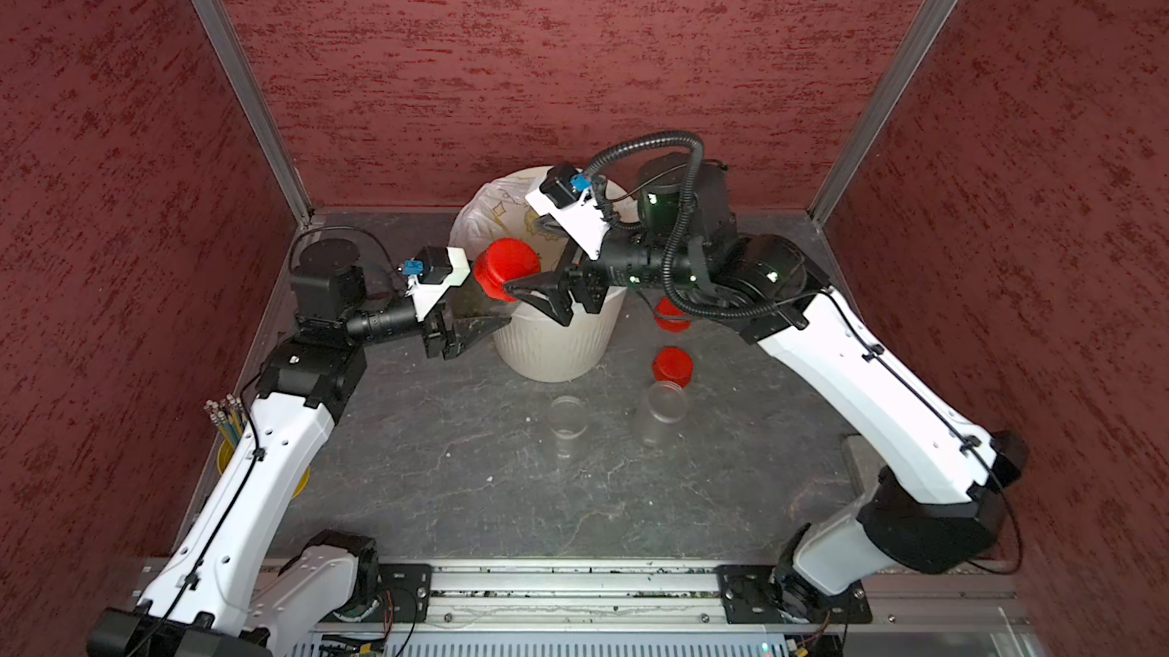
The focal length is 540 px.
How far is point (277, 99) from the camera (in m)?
1.046
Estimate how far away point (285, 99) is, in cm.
105.0
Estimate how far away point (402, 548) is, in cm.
79.5
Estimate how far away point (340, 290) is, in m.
0.536
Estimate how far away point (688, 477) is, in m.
0.865
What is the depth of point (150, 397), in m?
0.783
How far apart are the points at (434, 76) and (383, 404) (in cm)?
60.2
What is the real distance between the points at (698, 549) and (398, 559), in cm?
44.4
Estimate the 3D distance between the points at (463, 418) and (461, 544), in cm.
19.6
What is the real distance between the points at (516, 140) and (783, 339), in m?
0.788
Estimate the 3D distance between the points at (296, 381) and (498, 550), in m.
0.456
